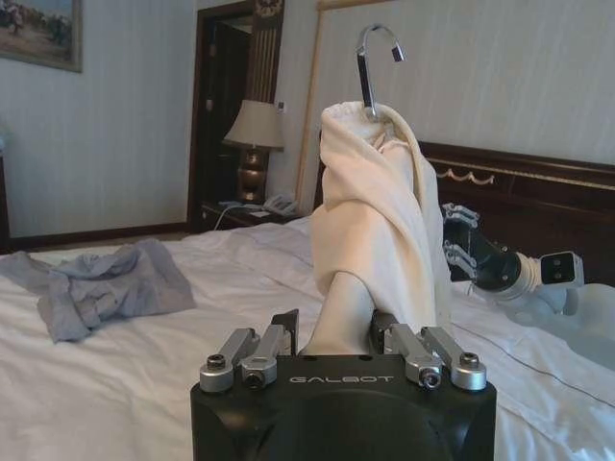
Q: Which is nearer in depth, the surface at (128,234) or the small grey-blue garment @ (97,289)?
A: the small grey-blue garment @ (97,289)
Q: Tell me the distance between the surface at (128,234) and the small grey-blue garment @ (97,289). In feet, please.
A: 8.9 ft
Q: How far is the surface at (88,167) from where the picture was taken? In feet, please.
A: 10.2 ft
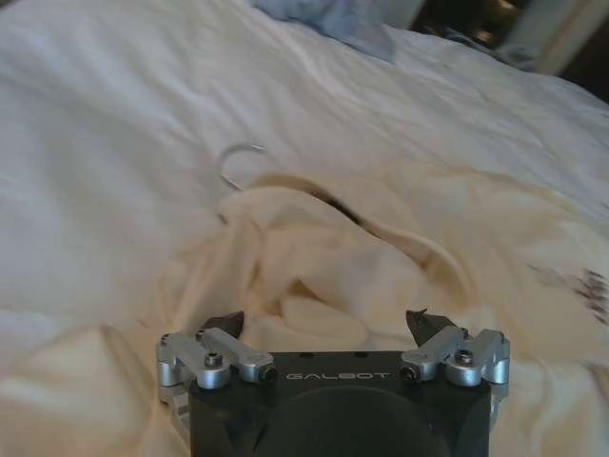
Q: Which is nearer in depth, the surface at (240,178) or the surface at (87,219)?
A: the surface at (87,219)
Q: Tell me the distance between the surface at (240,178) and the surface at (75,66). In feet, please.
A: 0.7 ft
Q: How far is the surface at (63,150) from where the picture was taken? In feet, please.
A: 0.9 ft
